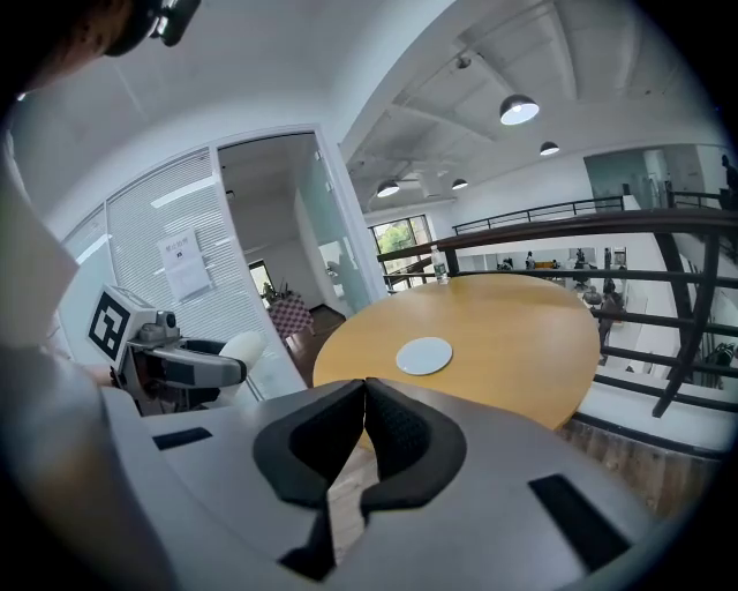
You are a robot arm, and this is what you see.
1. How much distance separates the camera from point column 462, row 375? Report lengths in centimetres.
Approximately 33 centimetres.
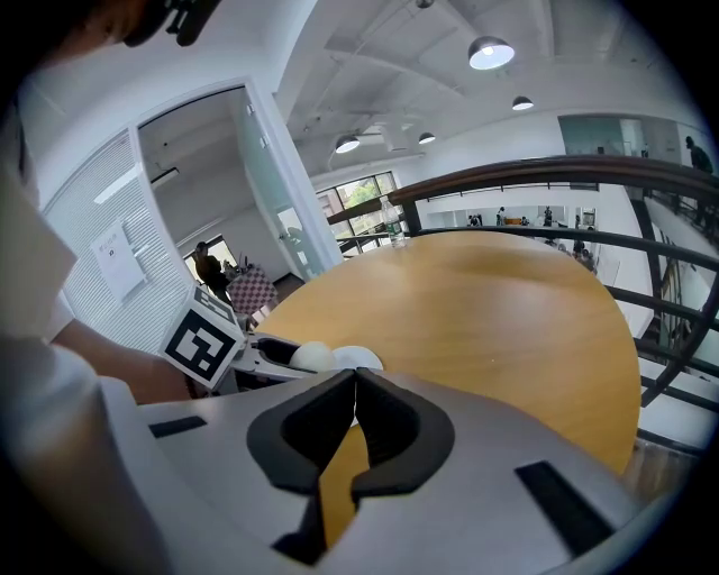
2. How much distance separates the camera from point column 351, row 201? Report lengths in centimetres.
Approximately 510 centimetres.
